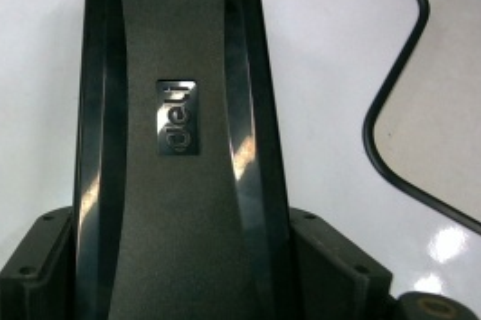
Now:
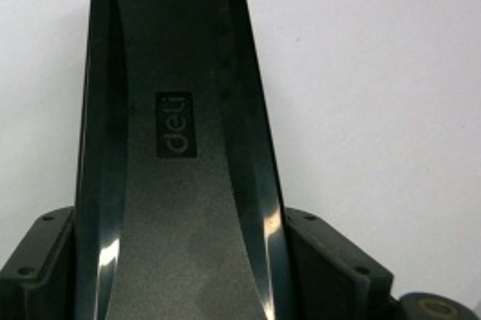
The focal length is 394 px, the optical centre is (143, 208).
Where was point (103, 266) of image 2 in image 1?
moved
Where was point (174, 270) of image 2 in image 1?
moved
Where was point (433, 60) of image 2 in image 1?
out of view
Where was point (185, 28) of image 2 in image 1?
moved
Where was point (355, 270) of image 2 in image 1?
on the gripper
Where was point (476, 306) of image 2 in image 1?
out of view
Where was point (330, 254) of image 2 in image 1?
on the gripper
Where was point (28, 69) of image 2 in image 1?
out of view
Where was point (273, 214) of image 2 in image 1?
moved
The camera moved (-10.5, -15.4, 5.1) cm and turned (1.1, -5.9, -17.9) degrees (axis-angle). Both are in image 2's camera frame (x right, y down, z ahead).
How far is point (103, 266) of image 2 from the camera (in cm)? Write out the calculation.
Match in image 1: it moved, so can't triangulate
Estimated depth ≈ 8.1 cm
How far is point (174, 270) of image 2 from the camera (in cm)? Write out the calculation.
Match in image 1: it moved, so can't triangulate
Estimated depth ≈ 8.1 cm
